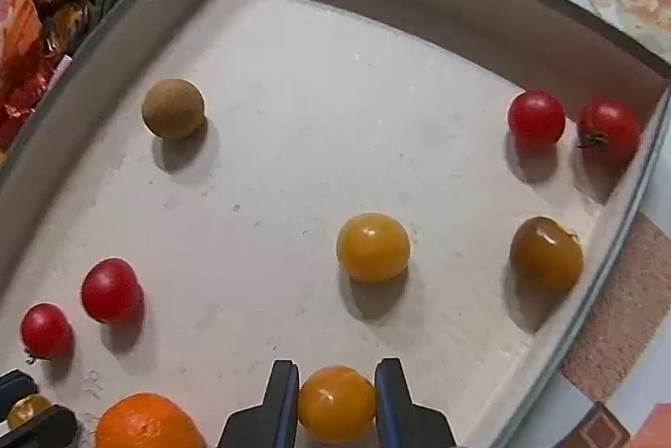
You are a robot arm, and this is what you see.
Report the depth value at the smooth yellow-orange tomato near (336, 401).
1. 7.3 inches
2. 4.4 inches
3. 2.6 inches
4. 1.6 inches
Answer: 2.
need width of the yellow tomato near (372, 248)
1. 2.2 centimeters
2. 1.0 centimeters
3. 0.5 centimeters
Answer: 1.
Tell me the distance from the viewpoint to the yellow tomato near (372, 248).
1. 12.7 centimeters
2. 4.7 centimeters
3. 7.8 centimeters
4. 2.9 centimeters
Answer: 1.
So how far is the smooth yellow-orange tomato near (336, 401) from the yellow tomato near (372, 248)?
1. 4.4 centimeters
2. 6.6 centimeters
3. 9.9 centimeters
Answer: 1.
